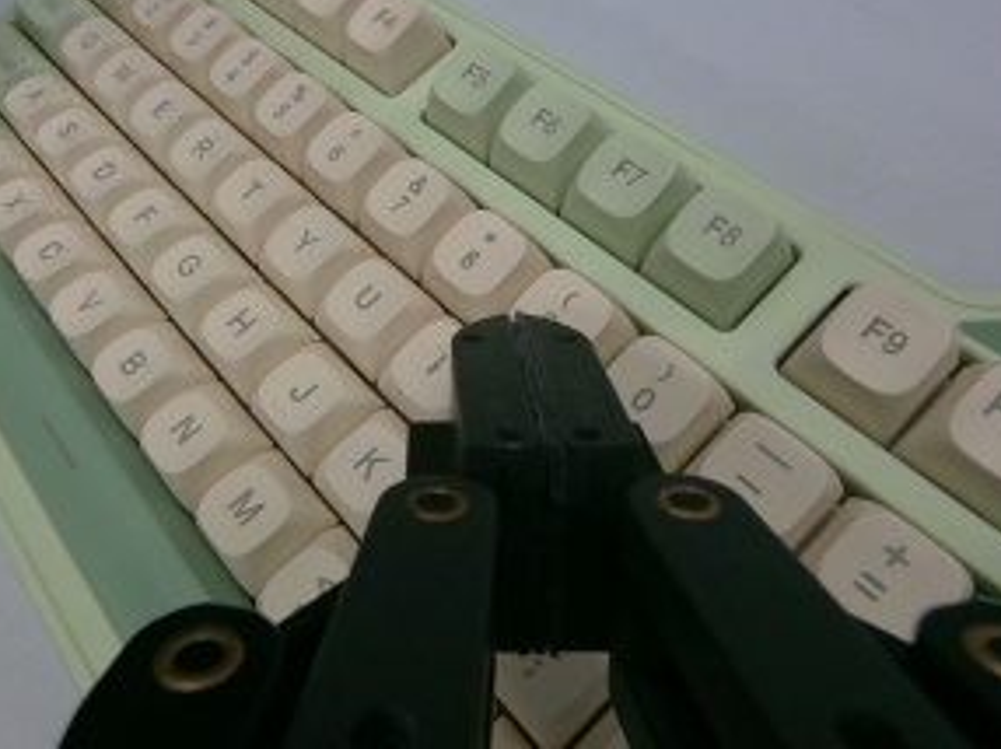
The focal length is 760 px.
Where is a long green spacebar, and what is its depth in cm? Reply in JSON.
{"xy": [145, 561], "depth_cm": 12.0}
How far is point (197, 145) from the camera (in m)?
0.16
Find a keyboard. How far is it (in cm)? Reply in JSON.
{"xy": [232, 169], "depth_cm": 15.8}
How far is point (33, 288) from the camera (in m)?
0.15
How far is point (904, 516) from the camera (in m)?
0.10
